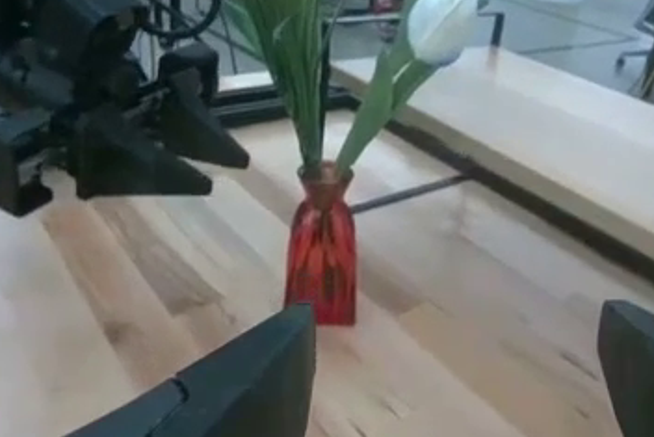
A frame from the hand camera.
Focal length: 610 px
lateral correction for the small red vase = left
camera depth of the small red vase = 404 mm
